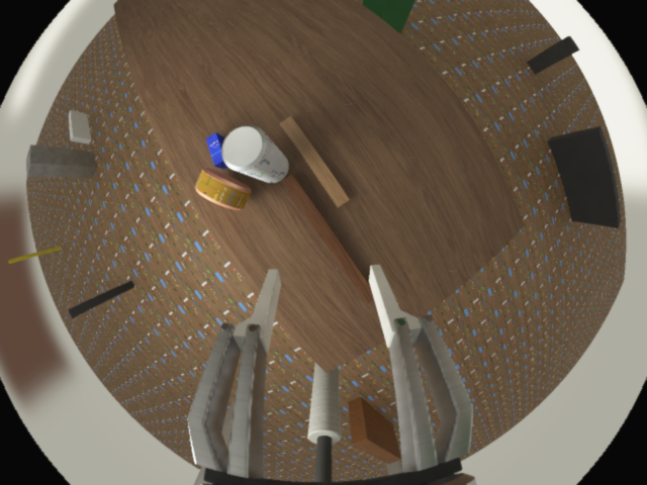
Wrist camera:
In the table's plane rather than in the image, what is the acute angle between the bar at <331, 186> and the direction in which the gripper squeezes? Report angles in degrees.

59°

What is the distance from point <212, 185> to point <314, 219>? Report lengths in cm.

16 centimeters

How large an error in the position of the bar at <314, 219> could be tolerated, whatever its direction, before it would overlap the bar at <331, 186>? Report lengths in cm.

3 centimeters

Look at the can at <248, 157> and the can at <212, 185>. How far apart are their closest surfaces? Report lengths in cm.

2 centimeters

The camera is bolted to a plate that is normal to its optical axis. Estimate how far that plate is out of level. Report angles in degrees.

9°

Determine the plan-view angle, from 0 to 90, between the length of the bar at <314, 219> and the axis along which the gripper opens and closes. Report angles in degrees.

57°

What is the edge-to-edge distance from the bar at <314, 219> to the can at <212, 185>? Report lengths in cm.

5 centimeters

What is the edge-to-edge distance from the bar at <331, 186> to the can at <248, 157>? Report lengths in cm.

2 centimeters

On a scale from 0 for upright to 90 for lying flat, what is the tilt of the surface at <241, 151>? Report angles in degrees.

90°

